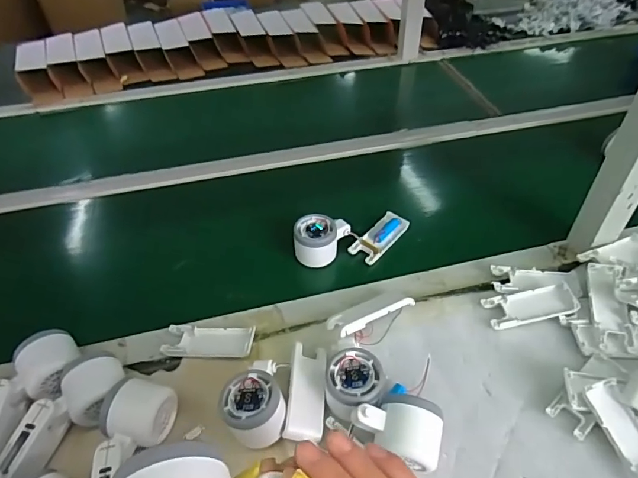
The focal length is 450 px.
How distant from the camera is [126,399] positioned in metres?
0.428

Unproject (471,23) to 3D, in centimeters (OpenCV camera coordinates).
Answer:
(38.4, -54.3, 112.9)

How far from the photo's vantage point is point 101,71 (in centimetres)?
98.2

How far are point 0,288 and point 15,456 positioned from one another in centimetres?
87.6

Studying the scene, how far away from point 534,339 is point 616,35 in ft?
3.154

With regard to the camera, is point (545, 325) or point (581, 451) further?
point (545, 325)

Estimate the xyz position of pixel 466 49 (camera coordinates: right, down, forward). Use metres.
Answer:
(0.352, -0.451, 1.069)

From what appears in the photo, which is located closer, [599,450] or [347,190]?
[599,450]

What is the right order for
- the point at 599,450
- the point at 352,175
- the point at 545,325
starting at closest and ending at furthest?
the point at 599,450 → the point at 545,325 → the point at 352,175

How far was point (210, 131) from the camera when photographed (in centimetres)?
103.4

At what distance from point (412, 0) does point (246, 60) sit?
39.6 centimetres

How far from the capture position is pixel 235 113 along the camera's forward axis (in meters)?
1.016

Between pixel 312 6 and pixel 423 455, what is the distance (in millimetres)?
1086

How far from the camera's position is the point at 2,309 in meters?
1.135

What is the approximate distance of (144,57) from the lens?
3.289 ft

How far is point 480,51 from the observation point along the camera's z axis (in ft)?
3.494

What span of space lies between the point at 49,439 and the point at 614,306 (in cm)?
61.9

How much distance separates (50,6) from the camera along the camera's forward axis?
2.031m

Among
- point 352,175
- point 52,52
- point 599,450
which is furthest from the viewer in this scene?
point 52,52

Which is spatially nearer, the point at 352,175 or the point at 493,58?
the point at 352,175

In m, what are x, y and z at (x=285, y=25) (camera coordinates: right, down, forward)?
(-0.079, -0.504, 1.058)

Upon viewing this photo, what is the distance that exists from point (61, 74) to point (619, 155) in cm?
103.4

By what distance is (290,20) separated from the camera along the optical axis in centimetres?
107.6
